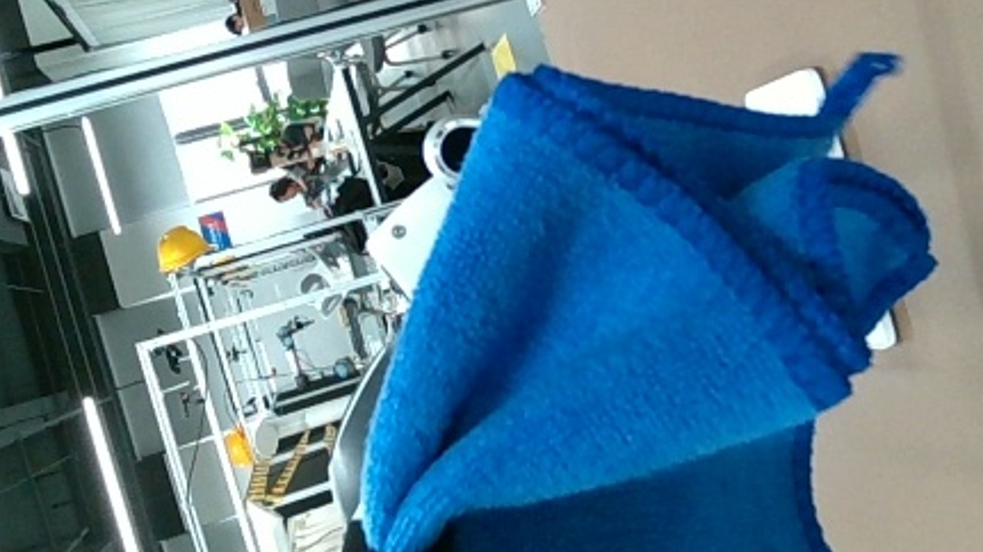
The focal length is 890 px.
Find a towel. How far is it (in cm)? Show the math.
Location: (657, 283)
Edges: (409, 319), (847, 394)
Apparent span = sqrt((847 - 409)**2 + (394 - 319)**2) = 444 px
Real span ~ 7.6 cm
Depth = focal length * real span / apparent span = 890 * 7.6 / 444 = 15.2 cm
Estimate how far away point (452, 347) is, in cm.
15.5
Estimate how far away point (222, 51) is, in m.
1.201
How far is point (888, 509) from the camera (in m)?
0.808
